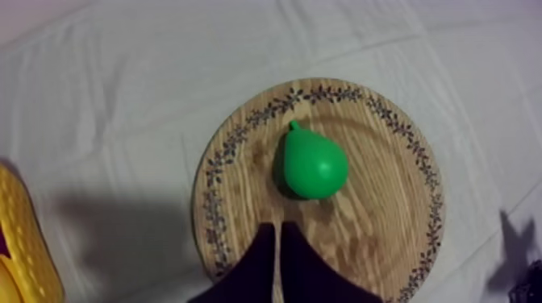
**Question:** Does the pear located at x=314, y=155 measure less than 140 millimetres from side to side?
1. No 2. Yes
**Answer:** 2.

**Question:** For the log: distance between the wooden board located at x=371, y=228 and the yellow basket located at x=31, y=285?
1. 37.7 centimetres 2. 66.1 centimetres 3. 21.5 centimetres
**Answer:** 1.

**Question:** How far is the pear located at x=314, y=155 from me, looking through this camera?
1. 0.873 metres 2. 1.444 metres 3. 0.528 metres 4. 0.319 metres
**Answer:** 4.

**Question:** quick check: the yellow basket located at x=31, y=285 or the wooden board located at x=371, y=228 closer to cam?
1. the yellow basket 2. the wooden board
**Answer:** 1.

